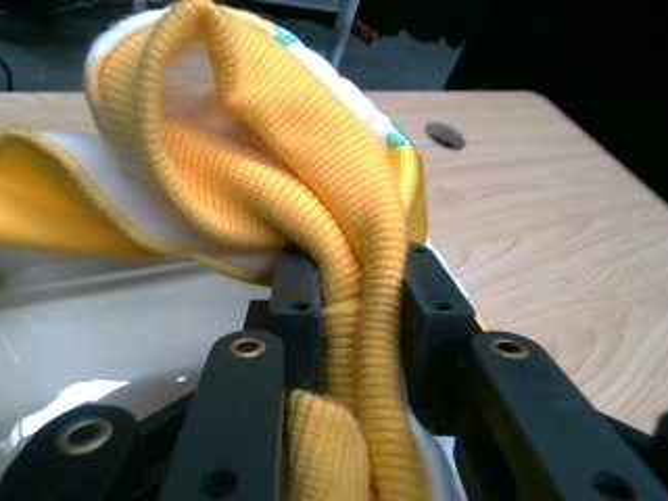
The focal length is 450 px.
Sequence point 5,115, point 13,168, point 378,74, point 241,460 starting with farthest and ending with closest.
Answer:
1. point 378,74
2. point 5,115
3. point 13,168
4. point 241,460

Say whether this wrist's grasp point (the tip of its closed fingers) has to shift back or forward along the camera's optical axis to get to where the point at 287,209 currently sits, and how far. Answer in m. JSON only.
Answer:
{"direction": "back", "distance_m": 0.020}

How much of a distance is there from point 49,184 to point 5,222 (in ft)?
0.043

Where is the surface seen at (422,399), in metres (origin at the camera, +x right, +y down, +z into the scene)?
(0.015, 0.026, 0.081)

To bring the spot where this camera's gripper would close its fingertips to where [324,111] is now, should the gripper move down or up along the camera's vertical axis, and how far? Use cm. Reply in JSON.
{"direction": "up", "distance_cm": 3.6}

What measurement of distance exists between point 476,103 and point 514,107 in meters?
0.063

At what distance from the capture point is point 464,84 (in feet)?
4.806

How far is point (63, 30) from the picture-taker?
1.478 metres

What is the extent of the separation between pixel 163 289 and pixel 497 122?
0.466 metres

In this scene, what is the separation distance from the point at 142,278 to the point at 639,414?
0.359m

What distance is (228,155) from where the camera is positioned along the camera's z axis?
95 mm

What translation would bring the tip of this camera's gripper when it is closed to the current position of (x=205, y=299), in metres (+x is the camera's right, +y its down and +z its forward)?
(-0.083, 0.023, 0.164)

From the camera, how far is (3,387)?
0.684 ft

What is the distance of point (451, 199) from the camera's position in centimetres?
43.7

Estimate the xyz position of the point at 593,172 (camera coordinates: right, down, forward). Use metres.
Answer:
(0.315, -0.095, 0.567)

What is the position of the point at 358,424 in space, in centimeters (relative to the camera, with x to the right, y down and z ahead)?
(0.4, 3.2, 8.3)

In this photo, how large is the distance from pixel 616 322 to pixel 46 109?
0.496 metres

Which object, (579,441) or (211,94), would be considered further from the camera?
(211,94)

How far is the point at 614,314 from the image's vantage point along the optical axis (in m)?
0.403

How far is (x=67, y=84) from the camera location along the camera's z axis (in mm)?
1320

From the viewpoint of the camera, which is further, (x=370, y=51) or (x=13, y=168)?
(x=370, y=51)

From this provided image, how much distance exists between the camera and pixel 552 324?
0.370 metres

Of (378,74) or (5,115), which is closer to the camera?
(5,115)

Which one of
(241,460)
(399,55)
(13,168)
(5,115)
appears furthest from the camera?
(399,55)

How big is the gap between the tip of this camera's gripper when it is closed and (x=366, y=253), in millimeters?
21

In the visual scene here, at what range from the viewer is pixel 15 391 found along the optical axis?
209mm

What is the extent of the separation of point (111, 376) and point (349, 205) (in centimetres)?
19.5
